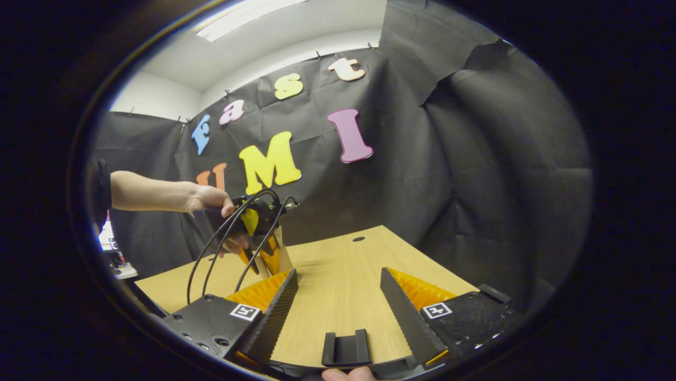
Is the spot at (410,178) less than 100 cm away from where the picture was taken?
Yes.
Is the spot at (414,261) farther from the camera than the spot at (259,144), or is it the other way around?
The spot at (259,144).
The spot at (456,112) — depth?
49.0 cm.
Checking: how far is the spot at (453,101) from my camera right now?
47.1 cm.
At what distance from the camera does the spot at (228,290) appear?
34.5 cm.
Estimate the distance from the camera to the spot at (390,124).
73.5 cm.
